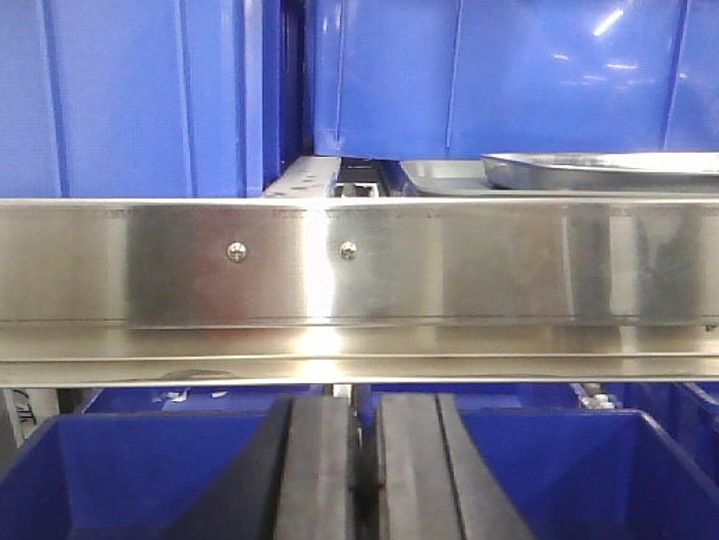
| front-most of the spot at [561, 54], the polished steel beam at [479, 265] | the polished steel beam at [479, 265] |
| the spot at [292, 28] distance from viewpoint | 611 mm |
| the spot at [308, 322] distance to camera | 353 mm |
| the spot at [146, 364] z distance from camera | 347 mm |
